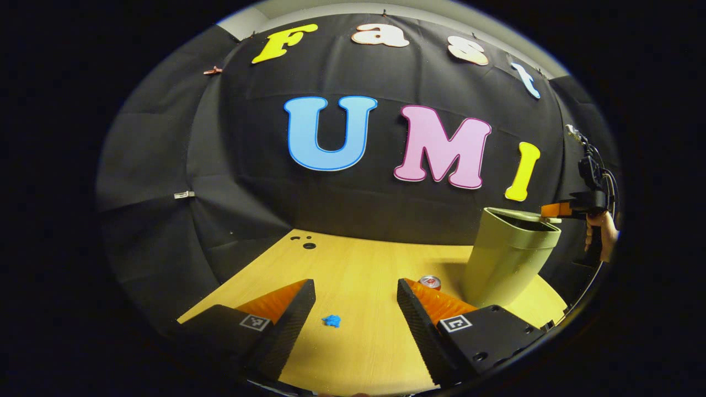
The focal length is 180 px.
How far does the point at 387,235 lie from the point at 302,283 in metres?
0.61

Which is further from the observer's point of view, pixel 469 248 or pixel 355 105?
pixel 469 248

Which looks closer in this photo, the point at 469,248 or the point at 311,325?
the point at 311,325

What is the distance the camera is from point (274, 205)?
2.320 feet

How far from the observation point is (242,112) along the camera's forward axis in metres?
0.55

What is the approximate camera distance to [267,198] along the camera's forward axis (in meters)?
0.70

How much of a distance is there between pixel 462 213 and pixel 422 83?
0.58 meters

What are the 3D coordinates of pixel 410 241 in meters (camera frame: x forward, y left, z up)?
(0.710, -0.243, -0.186)

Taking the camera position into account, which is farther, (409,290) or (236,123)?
(236,123)

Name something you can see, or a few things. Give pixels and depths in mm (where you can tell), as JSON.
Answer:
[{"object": "light wooden desktop", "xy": [353, 264], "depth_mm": 552}, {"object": "pale green plastic bin", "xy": [509, 259]}]

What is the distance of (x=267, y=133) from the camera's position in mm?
587

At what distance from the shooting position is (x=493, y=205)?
21.30 inches

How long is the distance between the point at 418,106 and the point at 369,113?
0.18m

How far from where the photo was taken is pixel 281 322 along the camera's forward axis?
0.07m

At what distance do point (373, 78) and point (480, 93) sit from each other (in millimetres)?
412

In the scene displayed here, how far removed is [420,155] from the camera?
0.57m

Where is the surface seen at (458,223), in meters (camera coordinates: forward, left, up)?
(0.627, -0.428, -0.093)

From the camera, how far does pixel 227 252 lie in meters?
0.63
